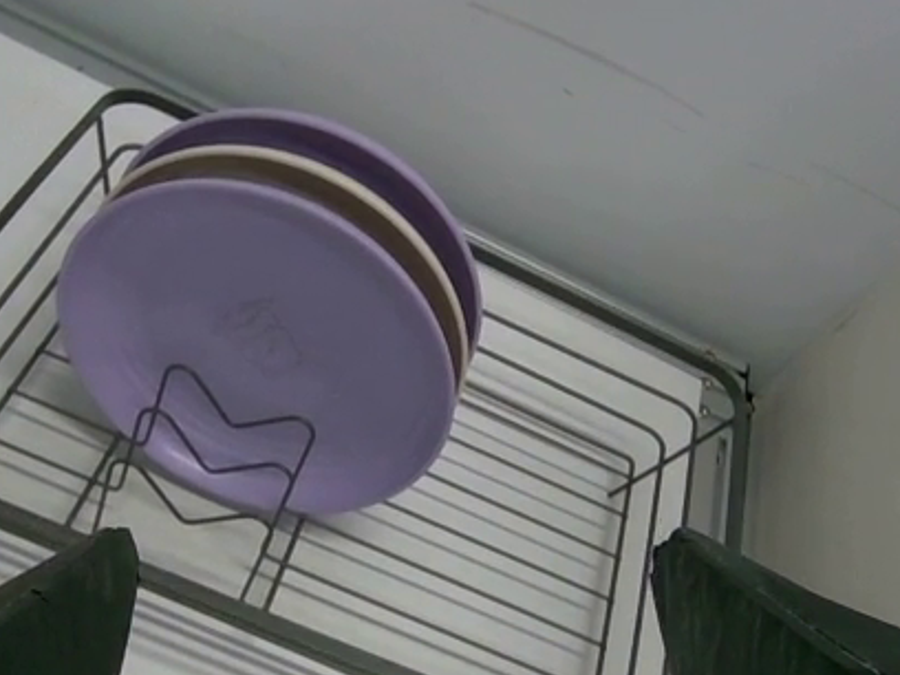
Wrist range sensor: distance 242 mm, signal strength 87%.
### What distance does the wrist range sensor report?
It reports 242 mm.

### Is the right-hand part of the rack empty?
Yes, it is empty.

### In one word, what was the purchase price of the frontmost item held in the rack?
Unknown.

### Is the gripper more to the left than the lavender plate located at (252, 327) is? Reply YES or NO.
NO.

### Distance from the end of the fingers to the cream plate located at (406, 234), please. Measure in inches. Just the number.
9.5

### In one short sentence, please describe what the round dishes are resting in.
They are standing in a dark wire rack against a pale wall.

